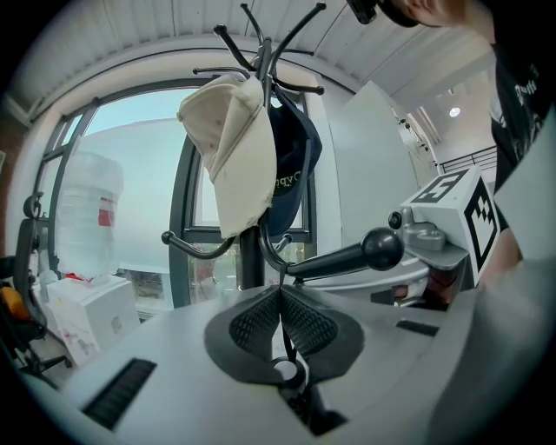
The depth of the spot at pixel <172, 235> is 16.1 cm.
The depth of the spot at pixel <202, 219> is 78.0 cm.
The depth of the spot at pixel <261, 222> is 14.0 cm.
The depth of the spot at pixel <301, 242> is 93.1 cm.
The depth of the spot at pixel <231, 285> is 82.4 cm.
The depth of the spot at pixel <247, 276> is 14.3 cm.
